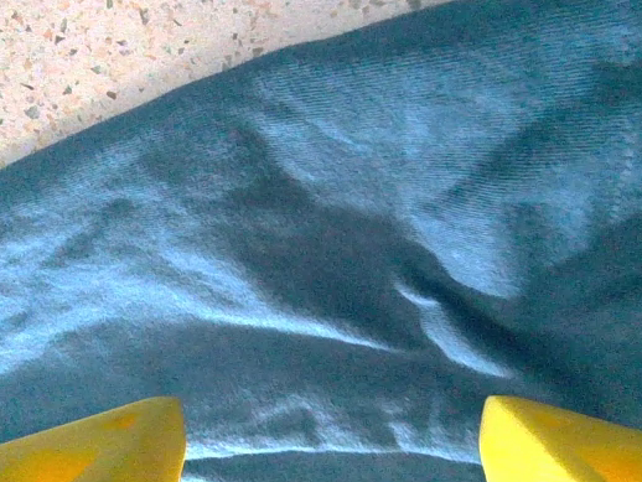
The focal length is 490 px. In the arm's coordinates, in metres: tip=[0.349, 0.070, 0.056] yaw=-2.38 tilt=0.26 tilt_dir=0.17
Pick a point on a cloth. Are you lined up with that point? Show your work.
Cloth: at (369, 229)
Spot straight below the gripper: (365, 314)
Gap right in the image: about 0.002 m
Gap up in the image: about 0.025 m
Image right, in the arm's axes = (cos(yaw), sin(yaw)) = (cos(-2.38), sin(-2.38)) = (-0.724, -0.690)
Image up, in the arm's axes = (-sin(yaw), cos(yaw)) = (0.690, -0.724)
Move = gap right * image right + gap up * image up = 0.002 * (-0.724, -0.690) + 0.025 * (0.690, -0.724) = (0.016, -0.019) m
New position = tip + move = (0.349, 0.070) + (0.016, -0.019) = (0.365, 0.051) m
Distance to move = sqrt(0.016^2 + (-0.019)^2) = 0.025 m
Lined up (within 0.02 m)? 0.025 >= 0.02, so no
